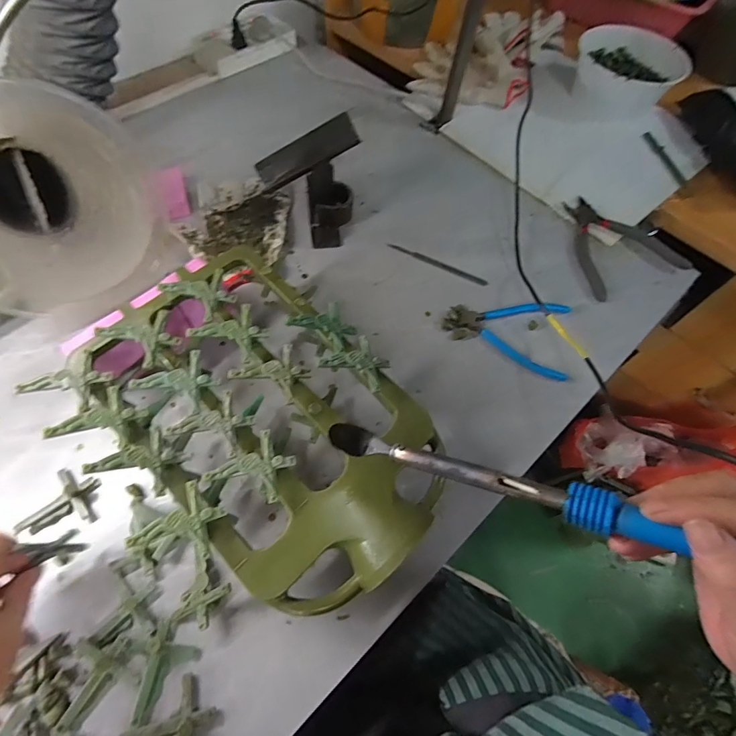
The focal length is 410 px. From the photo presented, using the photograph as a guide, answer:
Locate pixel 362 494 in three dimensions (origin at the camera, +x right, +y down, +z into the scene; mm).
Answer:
(-5, 103, 338)

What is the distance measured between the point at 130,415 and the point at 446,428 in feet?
0.978

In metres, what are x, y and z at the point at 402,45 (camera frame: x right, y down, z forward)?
(0.065, -0.611, 0.784)

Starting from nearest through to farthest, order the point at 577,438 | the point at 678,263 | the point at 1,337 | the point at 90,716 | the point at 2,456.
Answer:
the point at 90,716 → the point at 2,456 → the point at 1,337 → the point at 678,263 → the point at 577,438

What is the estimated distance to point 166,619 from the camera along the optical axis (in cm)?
34.6

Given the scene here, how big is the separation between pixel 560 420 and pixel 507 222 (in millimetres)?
293

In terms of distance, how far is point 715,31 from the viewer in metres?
0.823

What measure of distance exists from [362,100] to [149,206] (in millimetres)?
463

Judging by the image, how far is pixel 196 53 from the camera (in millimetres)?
761

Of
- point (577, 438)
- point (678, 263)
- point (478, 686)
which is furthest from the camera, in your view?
point (577, 438)

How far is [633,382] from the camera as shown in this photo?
83.5 centimetres

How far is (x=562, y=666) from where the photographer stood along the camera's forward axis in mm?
403

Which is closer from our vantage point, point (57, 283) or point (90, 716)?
point (90, 716)

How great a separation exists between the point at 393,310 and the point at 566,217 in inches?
12.01

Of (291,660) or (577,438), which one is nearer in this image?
(291,660)

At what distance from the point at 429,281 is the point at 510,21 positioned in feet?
2.172

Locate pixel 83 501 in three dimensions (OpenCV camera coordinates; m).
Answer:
(-0.267, 0.125, 0.388)

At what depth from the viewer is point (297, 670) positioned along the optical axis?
0.336 meters

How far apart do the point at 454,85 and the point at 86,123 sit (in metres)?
0.519

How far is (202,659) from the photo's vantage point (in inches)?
13.20

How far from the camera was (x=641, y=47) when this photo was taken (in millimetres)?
711

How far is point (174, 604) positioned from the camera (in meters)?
0.352
